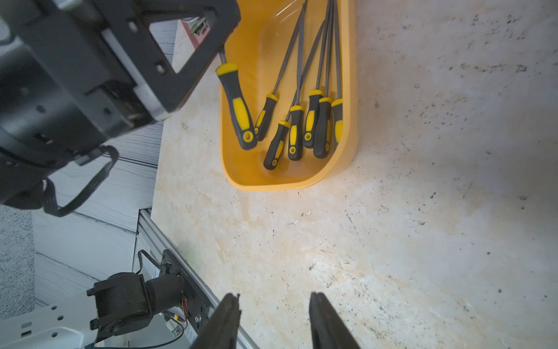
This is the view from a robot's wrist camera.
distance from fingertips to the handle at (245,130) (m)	0.11
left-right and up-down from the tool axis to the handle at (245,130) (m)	0.03 to the left and 0.05 up
